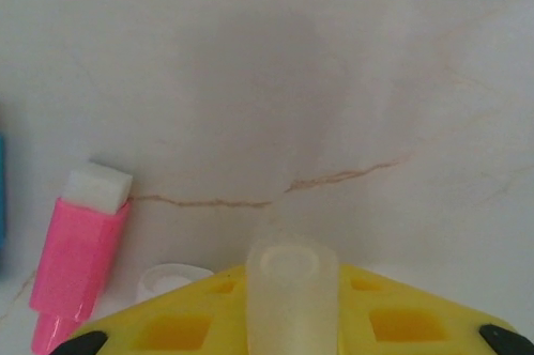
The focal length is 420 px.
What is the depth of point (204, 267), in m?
0.097
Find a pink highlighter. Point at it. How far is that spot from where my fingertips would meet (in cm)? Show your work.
Where the fingertips would meet: at (293, 285), depth: about 9.4 cm
Pink highlighter: at (91, 210), depth: about 8.3 cm
Ahead = object depth - fingertip depth = 8.3 - 9.4 = -1.1 cm
Right of the fingertips: about -4.0 cm
Down from the fingertips: about -1.9 cm
Total distance = sqrt(ahead^2 + right^2 + down^2) = sqrt((-1.1)^2 + (-4.0)^2 + (-1.9)^2) = 4.6 cm
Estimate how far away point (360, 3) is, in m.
0.091
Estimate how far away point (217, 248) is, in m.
0.097
